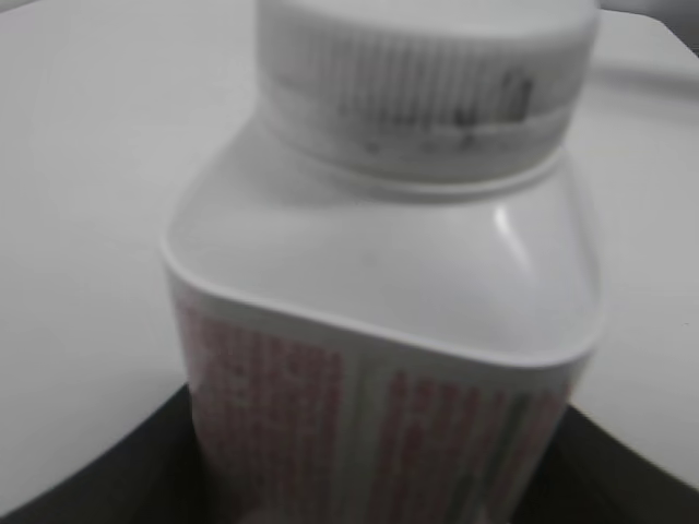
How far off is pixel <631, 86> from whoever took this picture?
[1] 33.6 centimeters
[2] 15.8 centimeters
1
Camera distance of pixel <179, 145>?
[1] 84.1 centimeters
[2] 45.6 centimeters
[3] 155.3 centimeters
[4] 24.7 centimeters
4
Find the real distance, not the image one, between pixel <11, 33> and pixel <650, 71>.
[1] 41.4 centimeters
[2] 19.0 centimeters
1
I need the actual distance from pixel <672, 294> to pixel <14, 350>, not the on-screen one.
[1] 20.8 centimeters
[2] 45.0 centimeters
1
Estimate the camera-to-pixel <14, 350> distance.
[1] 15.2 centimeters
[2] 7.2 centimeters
1
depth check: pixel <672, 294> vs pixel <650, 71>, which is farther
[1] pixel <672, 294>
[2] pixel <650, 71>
2
